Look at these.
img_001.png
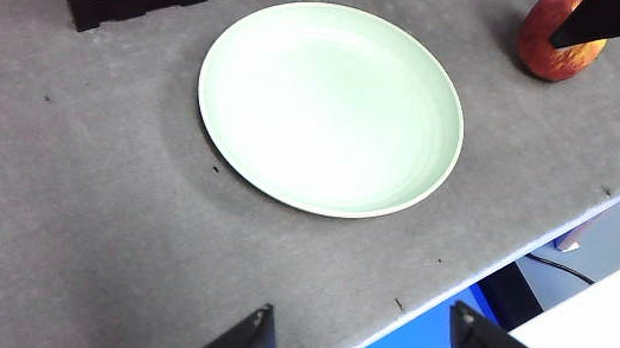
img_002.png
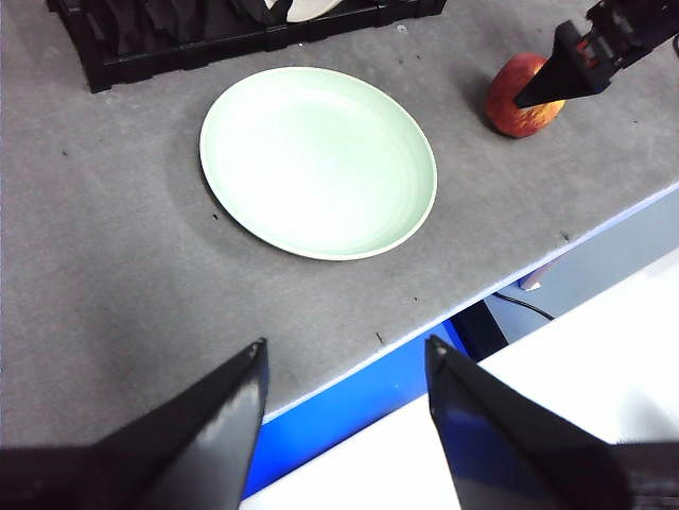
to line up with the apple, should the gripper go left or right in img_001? right
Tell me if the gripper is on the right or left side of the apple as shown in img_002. left
